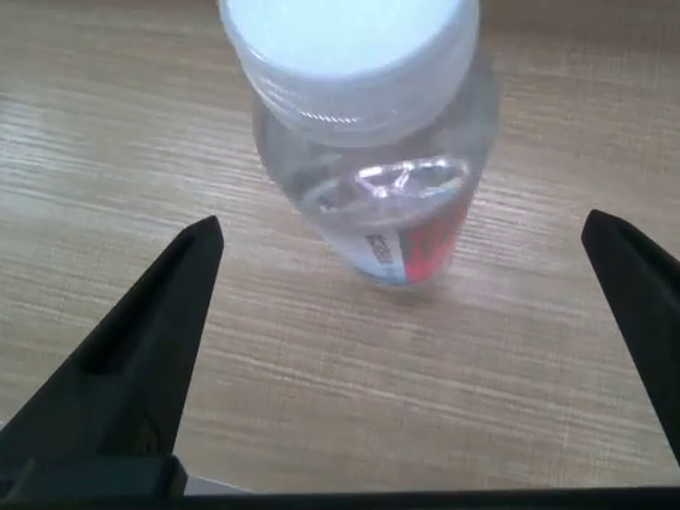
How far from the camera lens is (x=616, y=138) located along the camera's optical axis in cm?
24.8

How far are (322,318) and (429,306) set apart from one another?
0.193 feet

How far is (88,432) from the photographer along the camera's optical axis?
68 mm

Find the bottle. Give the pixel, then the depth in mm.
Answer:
(369, 156), 82 mm

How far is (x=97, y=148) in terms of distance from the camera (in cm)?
30.4

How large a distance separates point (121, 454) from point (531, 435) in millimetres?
210

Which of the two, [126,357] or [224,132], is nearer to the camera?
[126,357]

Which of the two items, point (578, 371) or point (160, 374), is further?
point (578, 371)

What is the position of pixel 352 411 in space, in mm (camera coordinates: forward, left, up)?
(243, -7, -82)

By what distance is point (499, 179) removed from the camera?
25.4 centimetres

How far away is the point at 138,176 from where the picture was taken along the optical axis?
29.4 cm

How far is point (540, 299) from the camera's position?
9.37 inches

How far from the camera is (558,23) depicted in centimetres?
26.7

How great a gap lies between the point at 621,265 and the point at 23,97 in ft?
1.219

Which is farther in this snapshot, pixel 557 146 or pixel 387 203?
pixel 557 146

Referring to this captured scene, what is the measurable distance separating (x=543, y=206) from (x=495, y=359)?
0.286 ft

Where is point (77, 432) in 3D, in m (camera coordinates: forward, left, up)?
(0.068, 0.037, -0.025)

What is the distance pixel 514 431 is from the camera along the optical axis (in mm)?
228
